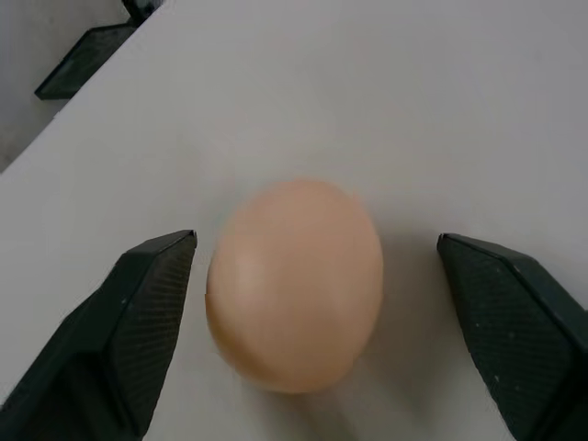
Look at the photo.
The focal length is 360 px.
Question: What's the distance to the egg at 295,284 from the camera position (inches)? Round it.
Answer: That's 3 inches.

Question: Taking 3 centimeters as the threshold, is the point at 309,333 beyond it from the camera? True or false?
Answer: True

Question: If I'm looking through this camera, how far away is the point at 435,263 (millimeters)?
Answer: I'd say 99 millimeters.

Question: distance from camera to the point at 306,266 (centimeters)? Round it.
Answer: Maybe 8 centimeters.

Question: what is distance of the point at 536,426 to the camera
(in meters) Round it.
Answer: Close to 0.06 meters.

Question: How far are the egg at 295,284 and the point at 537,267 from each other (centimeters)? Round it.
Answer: Around 5 centimeters, point to point.

